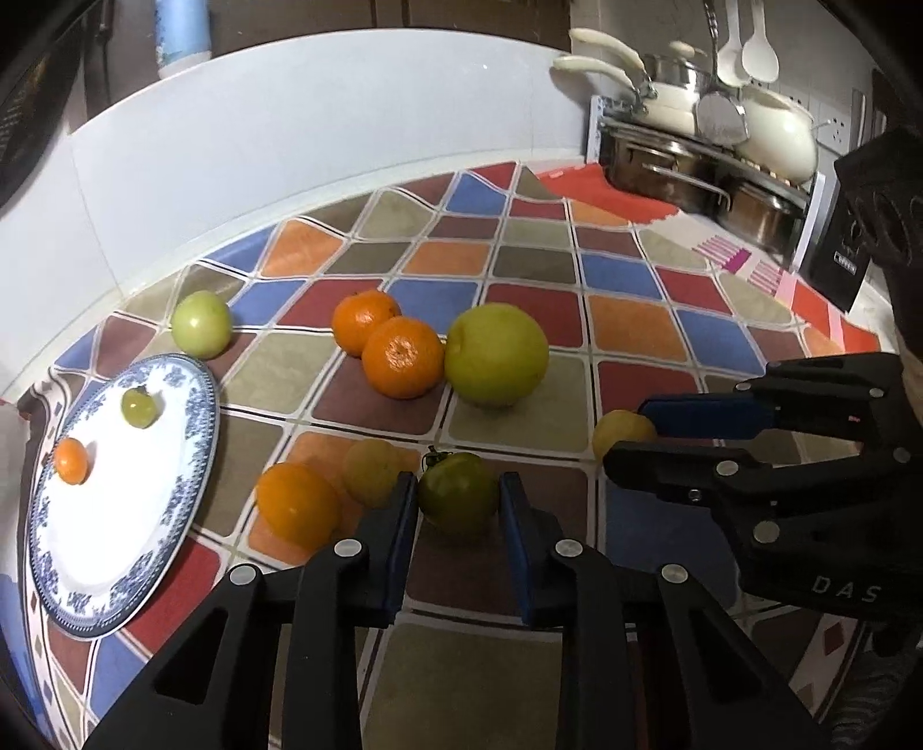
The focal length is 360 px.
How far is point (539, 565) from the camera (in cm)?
7.6
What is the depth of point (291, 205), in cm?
30.9
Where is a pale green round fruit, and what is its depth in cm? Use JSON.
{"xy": [495, 345], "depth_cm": 15.0}
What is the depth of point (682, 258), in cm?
29.9
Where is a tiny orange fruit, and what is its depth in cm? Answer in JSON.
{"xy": [360, 313], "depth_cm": 18.5}
